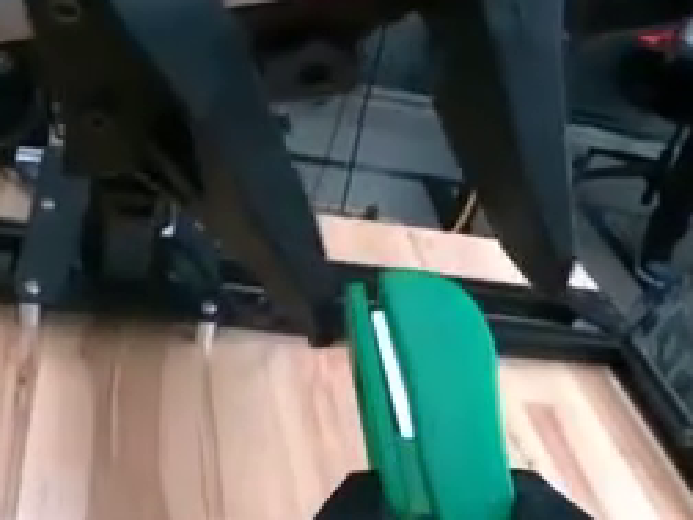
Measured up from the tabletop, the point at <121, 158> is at 25.7 cm.
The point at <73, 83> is 27.2 cm above the tabletop.
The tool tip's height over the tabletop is 26.2 cm.
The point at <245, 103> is 28.5 cm above the tabletop.
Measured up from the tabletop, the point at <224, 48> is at 29.0 cm.
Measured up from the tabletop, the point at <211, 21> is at 29.2 cm.
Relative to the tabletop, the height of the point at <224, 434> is 0.0 cm.
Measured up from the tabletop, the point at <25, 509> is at 0.0 cm.
